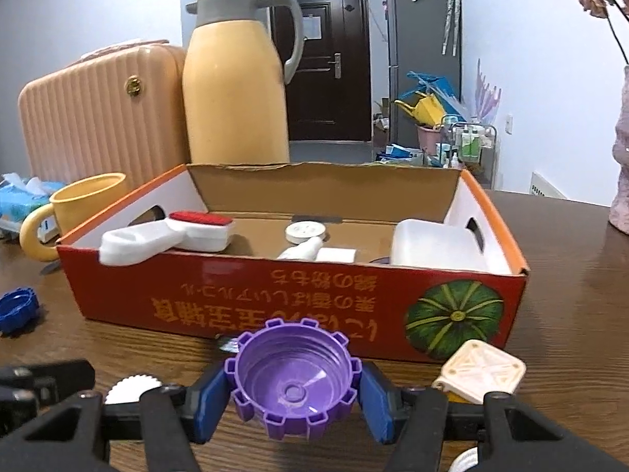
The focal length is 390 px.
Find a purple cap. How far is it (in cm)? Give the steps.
Pixel: (294, 376)
Edge pixels: (228, 379), (359, 379)
Apparent size = 359 - 228 = 131 px
True size: about 4.6 cm
Distance = focal length * true size / apparent size = 390 * 4.6 / 131 = 13.7 cm
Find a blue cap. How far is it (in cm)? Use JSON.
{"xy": [22, 306], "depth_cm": 27.6}
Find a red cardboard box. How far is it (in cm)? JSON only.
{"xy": [394, 313], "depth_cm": 21.4}
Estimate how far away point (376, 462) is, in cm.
17.4
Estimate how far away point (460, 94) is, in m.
2.436
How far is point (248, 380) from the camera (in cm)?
14.0
